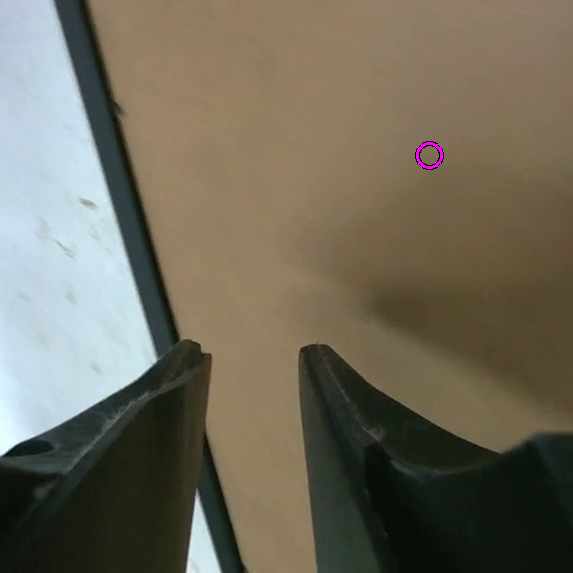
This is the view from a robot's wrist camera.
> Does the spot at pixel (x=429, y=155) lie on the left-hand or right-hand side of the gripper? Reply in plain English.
right
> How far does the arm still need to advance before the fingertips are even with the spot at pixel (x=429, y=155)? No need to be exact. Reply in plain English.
Approx. 35 millimeters.
